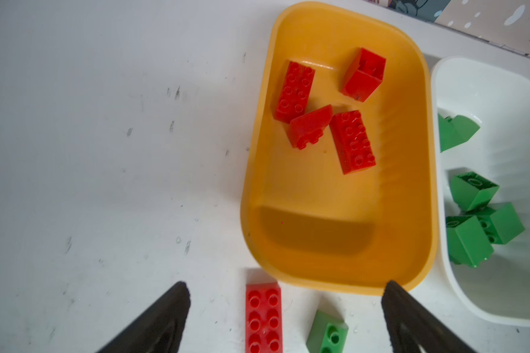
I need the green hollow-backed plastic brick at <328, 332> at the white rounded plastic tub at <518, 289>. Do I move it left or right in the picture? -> Right.
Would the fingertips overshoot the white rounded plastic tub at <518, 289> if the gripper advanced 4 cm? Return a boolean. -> False
